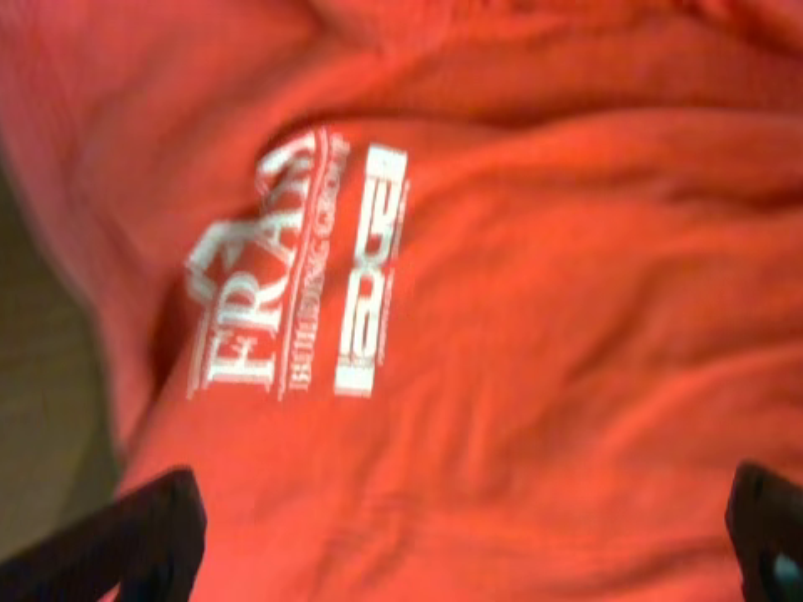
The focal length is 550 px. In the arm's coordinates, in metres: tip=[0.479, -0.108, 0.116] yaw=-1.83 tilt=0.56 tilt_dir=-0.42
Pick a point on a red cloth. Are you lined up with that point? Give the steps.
Red cloth: pixel (596, 231)
Going straight down, the gripper lands at: (435, 415)
Error right in the image ≈ 0.068 m
Error up in the image ≈ 0.077 m
Image right, in the arm's axes = (cos(yaw), sin(yaw)) = (cos(-1.83), sin(-1.83)) = (-0.256, -0.967)
Image up, in the arm's axes = (-sin(yaw), cos(yaw)) = (0.967, -0.256)
Move = error right × image right + error up × image up = 0.068 × (-0.256, -0.967) + 0.077 × (0.967, -0.256) = (0.057, -0.085) m
Goal = tip + move = (0.479, -0.108) + (0.057, -0.085) = (0.536, -0.193) m
Distance to move = √(0.057² + (-0.085)²) = 0.102 m
Lined up (within 0.02 m)? 0.102 ≥ 0.02, so no
